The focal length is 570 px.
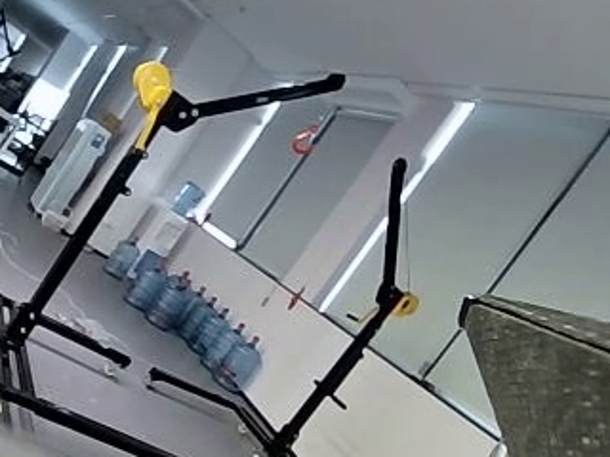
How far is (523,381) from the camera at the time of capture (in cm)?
8.5

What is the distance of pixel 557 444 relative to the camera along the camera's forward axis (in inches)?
3.10

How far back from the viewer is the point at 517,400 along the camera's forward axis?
3.42 inches

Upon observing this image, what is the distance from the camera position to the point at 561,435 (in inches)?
3.08
